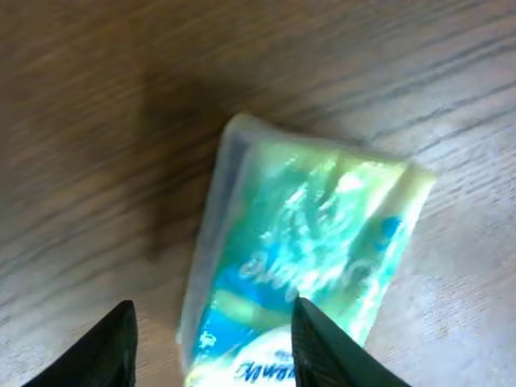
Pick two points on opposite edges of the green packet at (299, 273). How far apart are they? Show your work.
Physical size ≈ 5.9 cm
Endpoints: (198, 244), (382, 297)
Size in pixels = √((382 − 198)² + (297 − 244)²) = 191 px
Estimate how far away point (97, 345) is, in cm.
6.8
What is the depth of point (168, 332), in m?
0.119
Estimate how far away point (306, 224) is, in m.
0.096
